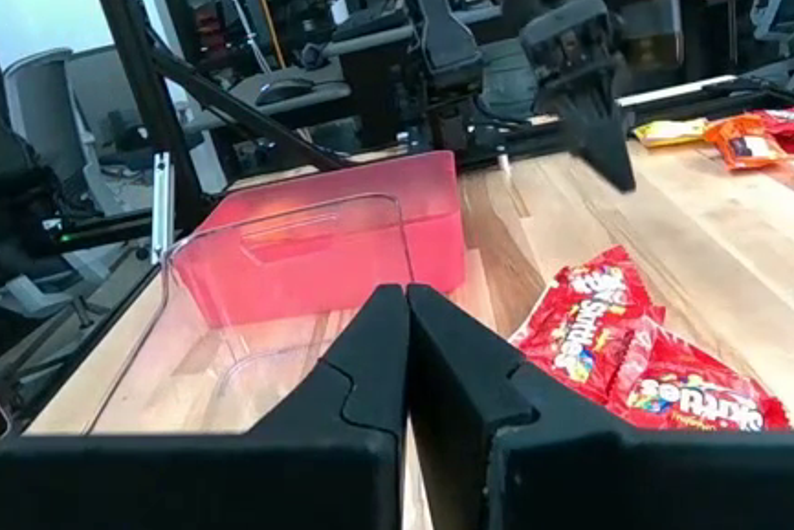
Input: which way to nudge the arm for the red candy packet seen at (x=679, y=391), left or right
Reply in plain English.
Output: To line up with the red candy packet seen at (x=679, y=391), the gripper must shift right.
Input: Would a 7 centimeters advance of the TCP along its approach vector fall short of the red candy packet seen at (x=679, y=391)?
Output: Yes.
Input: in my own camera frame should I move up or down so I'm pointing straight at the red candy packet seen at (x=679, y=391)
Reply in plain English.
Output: To face the red candy packet seen at (x=679, y=391) head-on, the arm should shift in its camera frame down.
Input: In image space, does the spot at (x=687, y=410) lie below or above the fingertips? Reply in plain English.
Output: In the camera image, the spot at (x=687, y=410) is below the fingertips.
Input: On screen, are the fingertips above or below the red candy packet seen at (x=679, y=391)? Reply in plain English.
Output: In the photo, the fingertips are above the red candy packet seen at (x=679, y=391).
